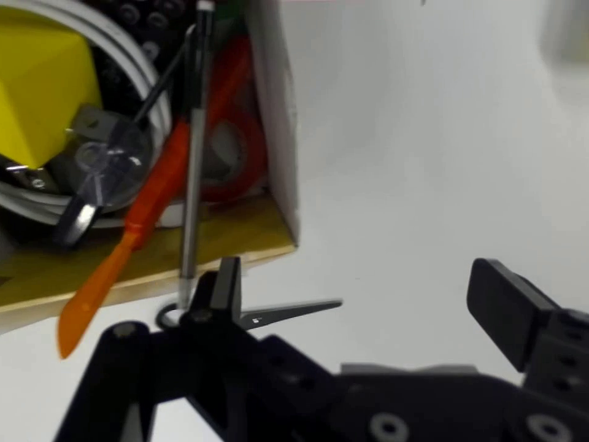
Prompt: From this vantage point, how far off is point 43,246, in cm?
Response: 25.8 cm

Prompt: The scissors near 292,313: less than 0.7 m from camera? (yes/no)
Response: yes

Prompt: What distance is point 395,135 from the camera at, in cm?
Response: 30.8 cm

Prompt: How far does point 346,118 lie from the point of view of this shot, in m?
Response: 0.297 m

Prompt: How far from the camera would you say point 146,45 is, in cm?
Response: 18.9 cm

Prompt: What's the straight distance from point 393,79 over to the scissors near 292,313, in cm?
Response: 19.2 cm

